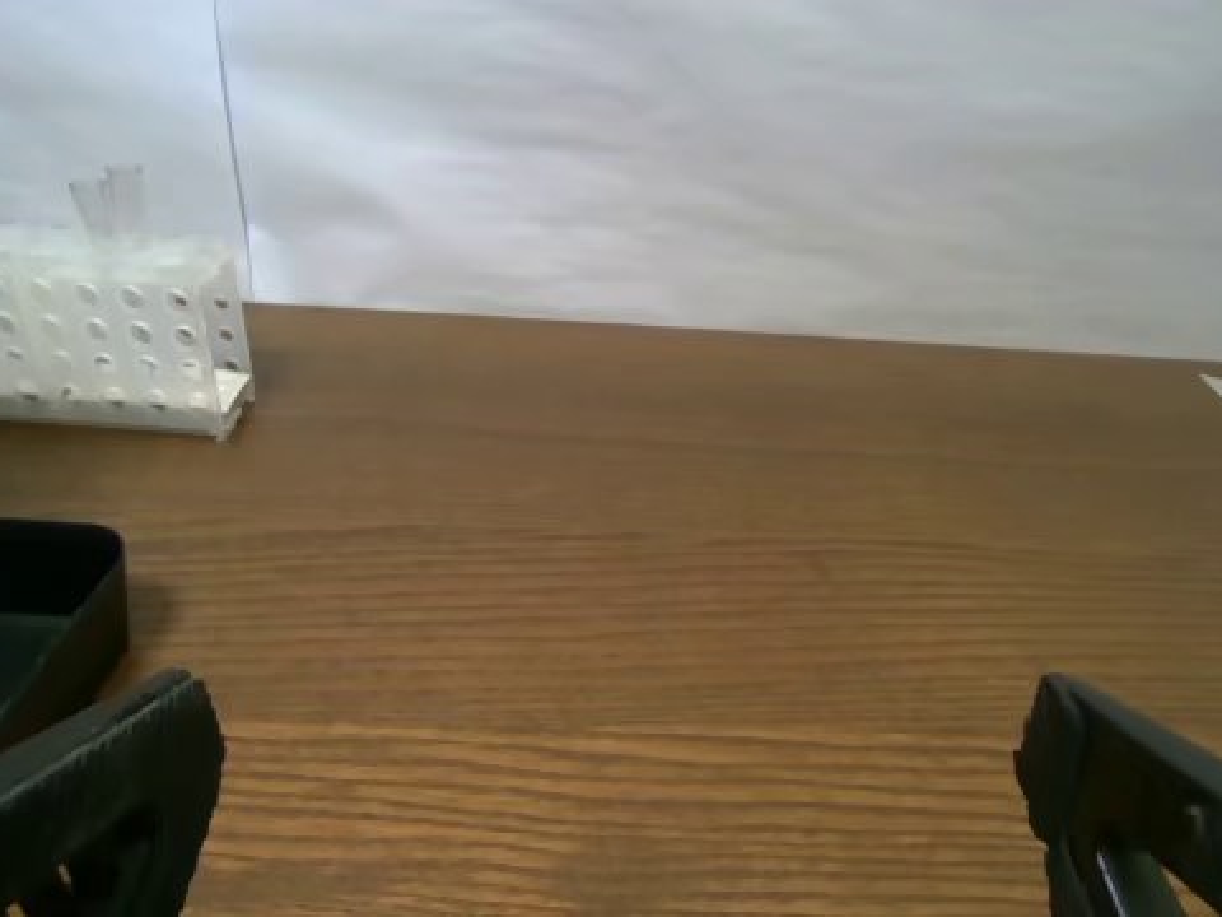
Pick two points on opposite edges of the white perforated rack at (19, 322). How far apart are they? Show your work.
Real size ≈ 10.1 cm
Opposite edges: (29, 420), (41, 229)
Apparent size = √((41 − 29)² + (420 − 229)²) = 191 px
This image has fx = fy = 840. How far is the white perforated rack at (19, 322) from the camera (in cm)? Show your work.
Depth = focal length × real size / apparent size = 840 × 10.1 / 191 = 44.4 cm
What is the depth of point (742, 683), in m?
0.343
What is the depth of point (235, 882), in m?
0.252
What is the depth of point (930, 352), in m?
0.654
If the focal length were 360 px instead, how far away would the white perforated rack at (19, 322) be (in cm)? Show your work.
Depth = focal length × real size / apparent size = 360 × 10.1 / 191 = 19.0 cm
